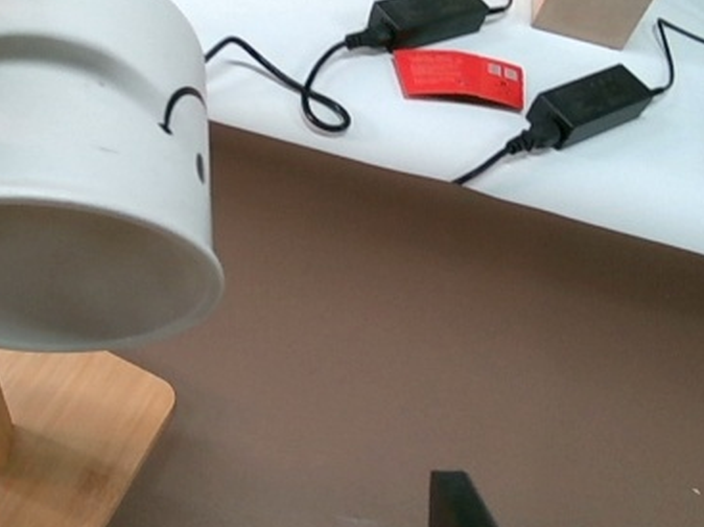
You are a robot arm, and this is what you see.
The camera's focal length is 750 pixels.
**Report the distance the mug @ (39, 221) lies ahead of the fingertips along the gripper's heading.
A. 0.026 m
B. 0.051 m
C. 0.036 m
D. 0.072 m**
B

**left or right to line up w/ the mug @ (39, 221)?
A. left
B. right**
A

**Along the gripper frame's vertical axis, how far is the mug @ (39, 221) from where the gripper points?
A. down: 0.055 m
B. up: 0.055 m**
B

